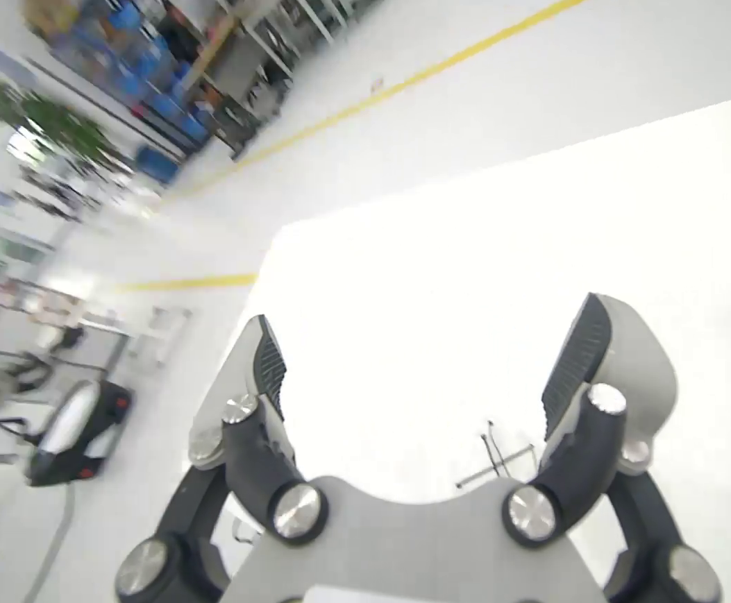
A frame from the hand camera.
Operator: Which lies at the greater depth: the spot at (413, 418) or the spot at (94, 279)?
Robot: The spot at (94, 279) is the more distant one.
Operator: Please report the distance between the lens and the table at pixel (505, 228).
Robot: 1.4 feet or so.
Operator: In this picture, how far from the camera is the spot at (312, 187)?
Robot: It's about 7.9 feet away.
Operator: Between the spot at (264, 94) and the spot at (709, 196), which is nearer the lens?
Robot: The nearer one is the spot at (709, 196).
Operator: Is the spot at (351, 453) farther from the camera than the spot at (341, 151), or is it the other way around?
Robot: That would be the spot at (341, 151).
